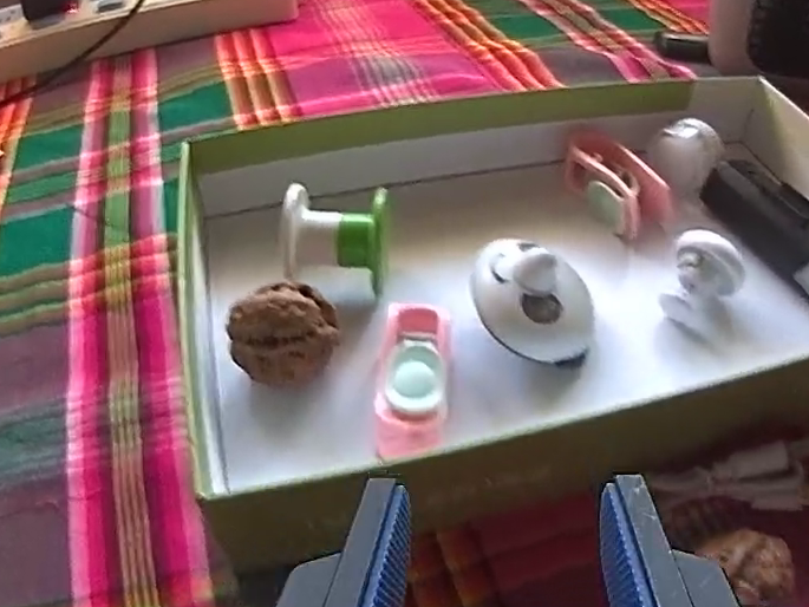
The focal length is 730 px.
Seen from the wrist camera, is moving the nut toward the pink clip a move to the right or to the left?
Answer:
right
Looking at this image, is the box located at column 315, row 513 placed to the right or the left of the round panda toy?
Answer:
left
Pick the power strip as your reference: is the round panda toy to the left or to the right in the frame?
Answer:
right
